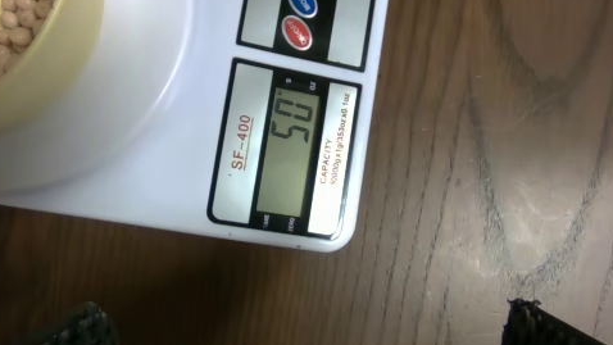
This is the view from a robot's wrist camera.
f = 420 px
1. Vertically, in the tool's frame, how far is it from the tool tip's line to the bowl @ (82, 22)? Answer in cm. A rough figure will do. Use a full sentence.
In the gripper's frame, the bowl @ (82, 22) sits relative to its pointing line, up or down, at 6 cm up.
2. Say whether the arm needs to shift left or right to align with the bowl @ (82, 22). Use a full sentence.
Relative to the gripper, the bowl @ (82, 22) is on the left.
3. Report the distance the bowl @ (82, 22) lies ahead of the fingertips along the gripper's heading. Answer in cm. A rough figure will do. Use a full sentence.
Along where the gripper points, the separation between its tips and the bowl @ (82, 22) is 6 cm.
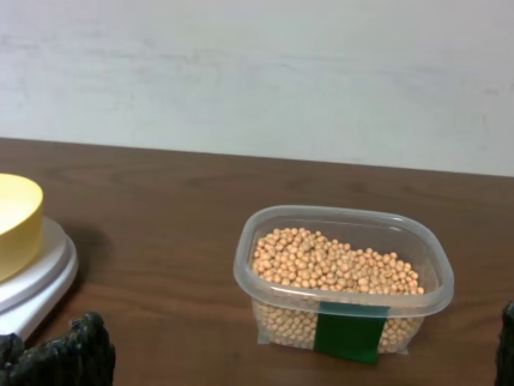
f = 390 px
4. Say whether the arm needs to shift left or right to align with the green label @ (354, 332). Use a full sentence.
Relative to the gripper, the green label @ (354, 332) is on the right.
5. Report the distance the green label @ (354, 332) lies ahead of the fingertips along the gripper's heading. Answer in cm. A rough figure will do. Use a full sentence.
Along where the gripper points, the separation between its tips and the green label @ (354, 332) is 14 cm.
